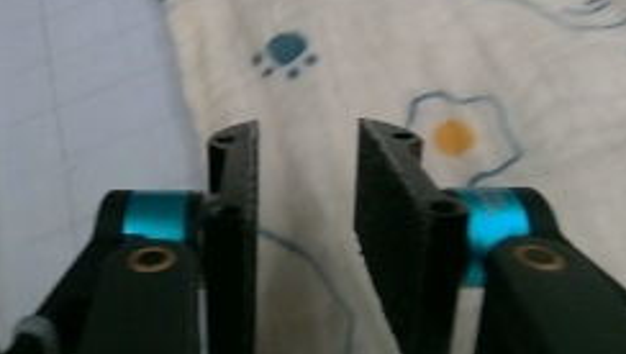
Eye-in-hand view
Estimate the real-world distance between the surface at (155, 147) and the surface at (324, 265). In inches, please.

2.2 in

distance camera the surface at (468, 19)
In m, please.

0.153 m

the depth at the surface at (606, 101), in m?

0.137 m

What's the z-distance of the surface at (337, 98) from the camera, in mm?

145 mm

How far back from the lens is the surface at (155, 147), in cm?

14.4 cm

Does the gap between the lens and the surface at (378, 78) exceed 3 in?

yes

